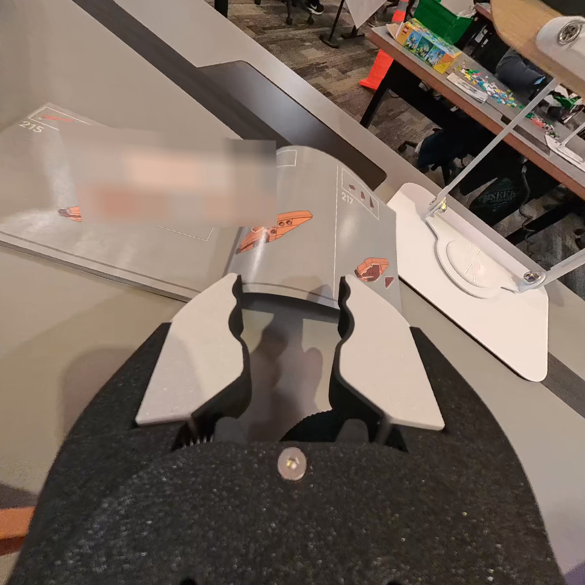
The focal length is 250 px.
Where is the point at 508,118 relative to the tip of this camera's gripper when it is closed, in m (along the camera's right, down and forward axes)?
(0.966, -0.770, 0.951)

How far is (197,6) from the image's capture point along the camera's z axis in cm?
36.5

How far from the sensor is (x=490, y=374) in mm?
224

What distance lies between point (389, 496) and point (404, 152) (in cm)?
267.4

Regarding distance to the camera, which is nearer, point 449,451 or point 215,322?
point 449,451

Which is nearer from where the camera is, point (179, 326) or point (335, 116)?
point (179, 326)

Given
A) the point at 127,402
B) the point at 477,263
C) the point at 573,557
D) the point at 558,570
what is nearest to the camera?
the point at 558,570

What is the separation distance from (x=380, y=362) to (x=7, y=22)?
43.0 cm

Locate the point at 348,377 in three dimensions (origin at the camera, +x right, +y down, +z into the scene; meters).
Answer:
(0.017, 0.025, 0.072)

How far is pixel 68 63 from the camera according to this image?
231 mm

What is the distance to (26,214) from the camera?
15.6 cm

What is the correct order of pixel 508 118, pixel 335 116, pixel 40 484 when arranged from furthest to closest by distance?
pixel 508 118 → pixel 335 116 → pixel 40 484

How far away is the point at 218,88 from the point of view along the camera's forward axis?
289mm

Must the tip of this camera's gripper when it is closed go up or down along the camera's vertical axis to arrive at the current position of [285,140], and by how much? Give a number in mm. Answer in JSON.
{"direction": "up", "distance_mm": 169}

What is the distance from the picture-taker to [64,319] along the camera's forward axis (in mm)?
141

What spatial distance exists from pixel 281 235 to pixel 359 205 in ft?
0.264

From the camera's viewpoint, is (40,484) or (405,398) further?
(40,484)

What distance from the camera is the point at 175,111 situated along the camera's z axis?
0.816 feet

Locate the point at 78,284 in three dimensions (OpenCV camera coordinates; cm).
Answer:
(-13.2, -0.5, 15.1)

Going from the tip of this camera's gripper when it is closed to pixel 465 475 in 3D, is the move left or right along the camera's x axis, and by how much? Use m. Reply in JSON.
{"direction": "right", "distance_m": 0.037}

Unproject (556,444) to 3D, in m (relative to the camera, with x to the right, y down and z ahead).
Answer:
(0.228, 0.130, 0.211)

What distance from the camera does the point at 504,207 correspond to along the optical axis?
58.64 inches

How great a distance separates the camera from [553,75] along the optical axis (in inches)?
7.47

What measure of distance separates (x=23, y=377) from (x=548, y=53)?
15.56 inches

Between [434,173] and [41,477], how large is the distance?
2658 mm

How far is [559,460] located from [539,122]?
1770 millimetres

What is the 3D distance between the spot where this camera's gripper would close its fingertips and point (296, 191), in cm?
6.9
